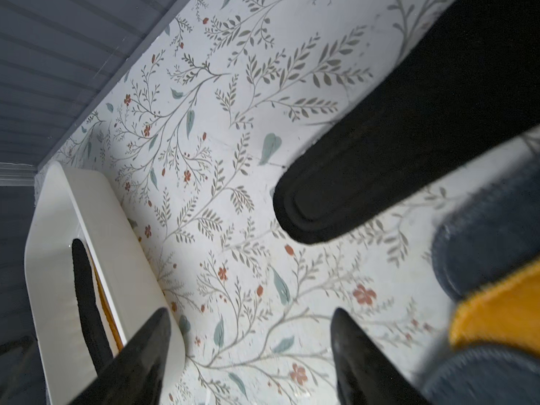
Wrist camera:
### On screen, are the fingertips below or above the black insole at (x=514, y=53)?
below

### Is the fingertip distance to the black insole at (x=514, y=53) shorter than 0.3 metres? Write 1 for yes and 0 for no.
1

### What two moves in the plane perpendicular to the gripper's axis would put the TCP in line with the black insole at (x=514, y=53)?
right: 0.137 metres / up: 0.087 metres

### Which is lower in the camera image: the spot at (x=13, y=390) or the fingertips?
the spot at (x=13, y=390)

